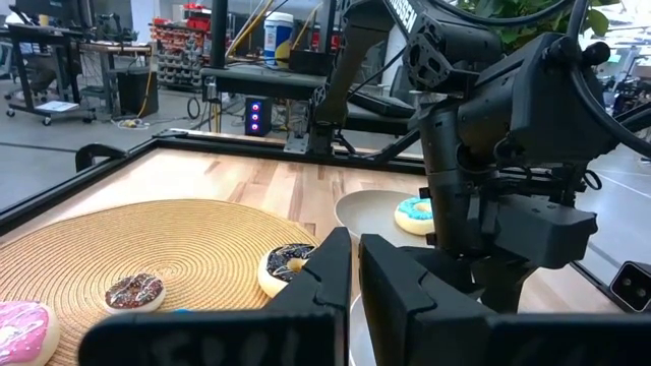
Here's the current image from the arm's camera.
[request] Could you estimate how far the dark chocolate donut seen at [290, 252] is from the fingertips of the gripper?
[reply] 26.4 centimetres
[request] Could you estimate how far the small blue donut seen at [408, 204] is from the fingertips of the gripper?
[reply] 44.1 centimetres
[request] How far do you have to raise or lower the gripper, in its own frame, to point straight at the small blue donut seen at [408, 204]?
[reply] 15.5 centimetres down
